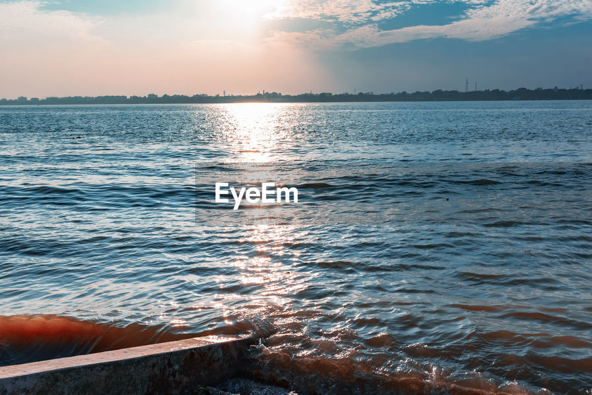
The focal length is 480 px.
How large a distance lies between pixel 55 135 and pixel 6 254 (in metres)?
51.7

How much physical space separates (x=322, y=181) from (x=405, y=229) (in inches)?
354

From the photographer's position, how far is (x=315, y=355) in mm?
5332

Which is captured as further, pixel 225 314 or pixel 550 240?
pixel 550 240

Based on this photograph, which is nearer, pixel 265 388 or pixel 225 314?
pixel 265 388

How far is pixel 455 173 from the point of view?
71.3 feet

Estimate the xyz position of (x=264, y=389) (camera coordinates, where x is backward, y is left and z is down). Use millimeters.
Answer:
(-4720, 304, 1886)

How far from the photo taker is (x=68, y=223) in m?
13.0

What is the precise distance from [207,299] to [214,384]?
8.70ft

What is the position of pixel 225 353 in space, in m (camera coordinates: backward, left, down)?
(-4.97, 0.72, 1.61)

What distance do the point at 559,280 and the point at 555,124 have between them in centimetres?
6628

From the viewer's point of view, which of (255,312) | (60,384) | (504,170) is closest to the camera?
(60,384)

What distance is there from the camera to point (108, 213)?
14418mm

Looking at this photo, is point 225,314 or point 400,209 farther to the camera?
point 400,209

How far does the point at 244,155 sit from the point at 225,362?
29.4 metres

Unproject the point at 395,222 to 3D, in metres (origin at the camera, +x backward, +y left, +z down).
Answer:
(-12.68, -2.70, 0.67)

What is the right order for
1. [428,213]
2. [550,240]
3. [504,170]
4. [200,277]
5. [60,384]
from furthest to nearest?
1. [504,170]
2. [428,213]
3. [550,240]
4. [200,277]
5. [60,384]

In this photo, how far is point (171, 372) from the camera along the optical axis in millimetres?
4354

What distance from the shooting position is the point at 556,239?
1039 centimetres

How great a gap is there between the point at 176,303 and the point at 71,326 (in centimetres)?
140

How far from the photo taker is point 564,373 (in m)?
4.89

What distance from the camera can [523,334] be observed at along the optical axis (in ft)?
18.9

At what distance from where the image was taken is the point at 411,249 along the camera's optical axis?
9.97 meters
